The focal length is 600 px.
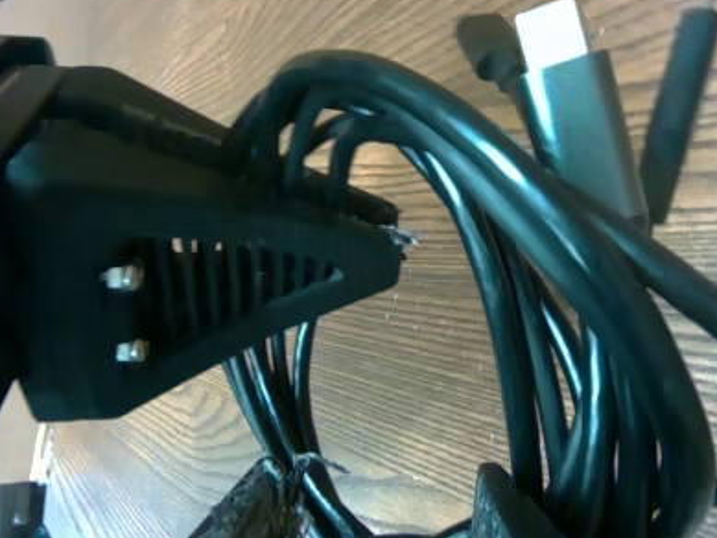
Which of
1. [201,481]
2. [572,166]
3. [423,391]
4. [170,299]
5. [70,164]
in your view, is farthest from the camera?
[201,481]

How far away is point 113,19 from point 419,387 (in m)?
0.72

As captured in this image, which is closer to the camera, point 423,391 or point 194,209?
point 194,209

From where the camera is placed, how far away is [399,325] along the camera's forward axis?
0.28 m

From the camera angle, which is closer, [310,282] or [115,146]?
[115,146]

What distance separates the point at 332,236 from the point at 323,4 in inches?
10.66

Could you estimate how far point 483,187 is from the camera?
76 millimetres

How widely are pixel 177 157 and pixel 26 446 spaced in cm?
83.5

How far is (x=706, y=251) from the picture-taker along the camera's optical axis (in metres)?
0.17

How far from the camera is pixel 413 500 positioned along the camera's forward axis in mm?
257

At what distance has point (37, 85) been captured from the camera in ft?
0.42

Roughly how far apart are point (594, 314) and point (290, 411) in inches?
4.01

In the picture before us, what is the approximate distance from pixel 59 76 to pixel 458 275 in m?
0.16

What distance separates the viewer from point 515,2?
23.6cm

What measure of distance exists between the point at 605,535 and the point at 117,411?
0.10 metres

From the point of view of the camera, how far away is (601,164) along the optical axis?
78 mm

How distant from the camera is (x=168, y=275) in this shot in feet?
0.43

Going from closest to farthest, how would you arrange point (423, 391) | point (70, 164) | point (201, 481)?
point (70, 164) < point (423, 391) < point (201, 481)

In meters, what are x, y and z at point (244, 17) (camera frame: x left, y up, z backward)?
(0.084, 0.186, -0.447)

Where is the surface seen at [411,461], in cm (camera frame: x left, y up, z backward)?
(-2.4, -8.4, -26.0)

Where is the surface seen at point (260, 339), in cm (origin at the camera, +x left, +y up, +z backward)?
(2.3, -1.7, -14.3)

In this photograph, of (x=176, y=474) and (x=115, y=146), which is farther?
(x=176, y=474)

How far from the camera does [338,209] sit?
137 millimetres
